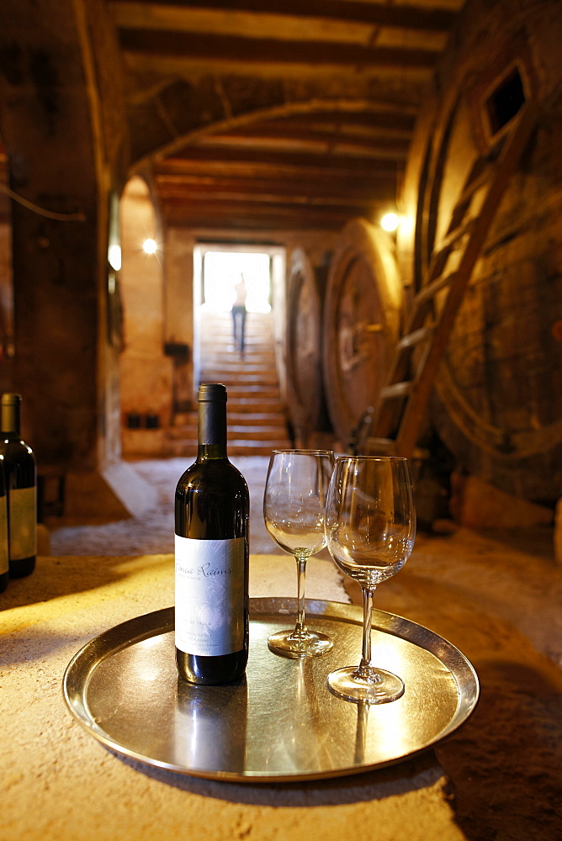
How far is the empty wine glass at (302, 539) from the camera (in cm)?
78.2
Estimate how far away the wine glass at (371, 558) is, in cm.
64.6
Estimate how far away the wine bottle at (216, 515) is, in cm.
62.8
